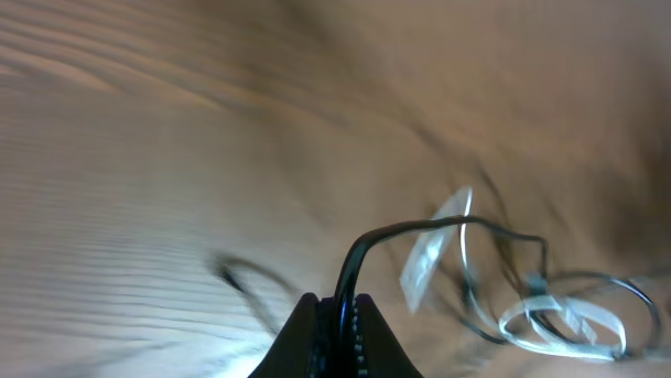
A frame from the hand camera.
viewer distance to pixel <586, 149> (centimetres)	37
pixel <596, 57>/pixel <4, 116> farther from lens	pixel <596, 57>
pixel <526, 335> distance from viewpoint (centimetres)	35
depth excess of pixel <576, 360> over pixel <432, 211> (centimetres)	5
